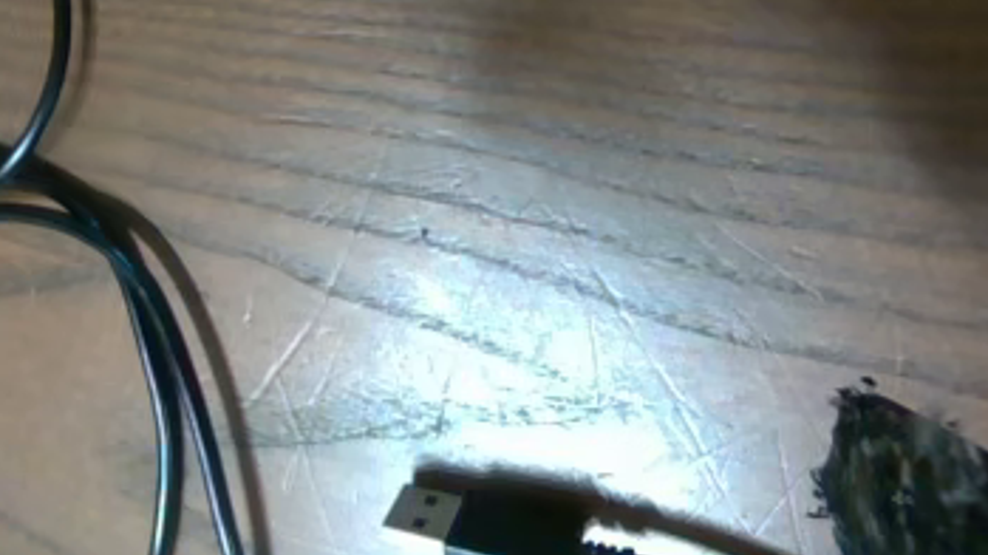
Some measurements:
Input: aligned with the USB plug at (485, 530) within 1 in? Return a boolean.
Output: false
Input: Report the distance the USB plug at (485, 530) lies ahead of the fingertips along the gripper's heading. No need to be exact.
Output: 5 cm
